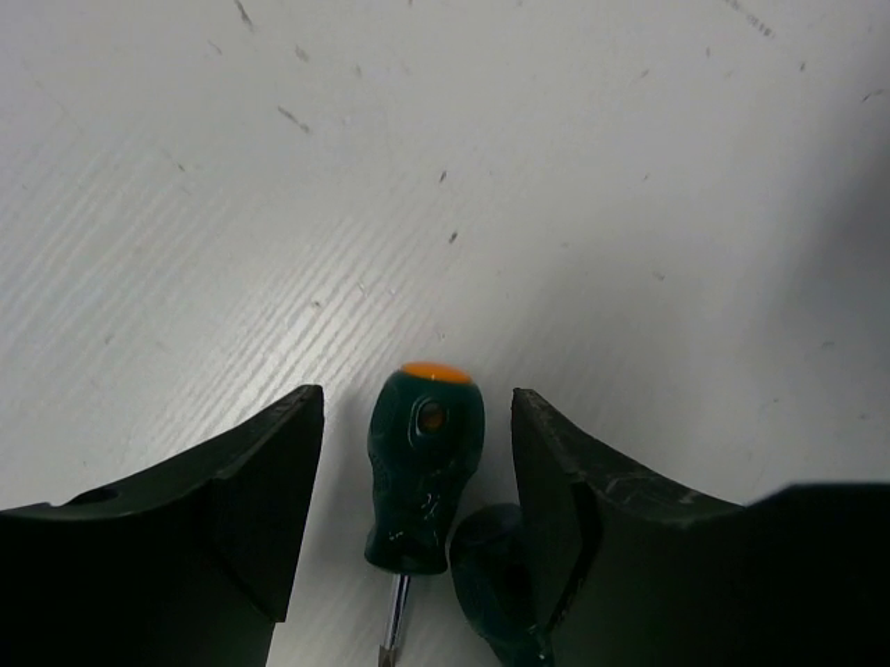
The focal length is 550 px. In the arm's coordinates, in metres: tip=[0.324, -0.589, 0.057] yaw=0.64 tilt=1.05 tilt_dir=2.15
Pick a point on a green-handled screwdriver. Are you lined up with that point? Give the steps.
Green-handled screwdriver: pixel (427, 420)
Spot straight below the gripper: (414, 400)
Offset right in the image ≈ 0.004 m
Offset up in the image ≈ -0.005 m
Image right, in the arm's axes = (cos(yaw), sin(yaw)) = (cos(0.64), sin(0.64)) = (0.802, 0.597)
Image up, in the arm's axes = (-sin(yaw), cos(yaw)) = (-0.597, 0.802)
Move = offset right × image right + offset up × image up = 0.004 × (0.802, 0.597) + (-0.005) × (-0.597, 0.802) = (0.006, -0.002) m
New position = tip + move = (0.324, -0.589) + (0.006, -0.002) = (0.330, -0.591) m
Length of the move = √(0.006² + (-0.002)²) = 0.006 m
Lined up (within 0.02 m)? 0.006 < 0.02, so yes
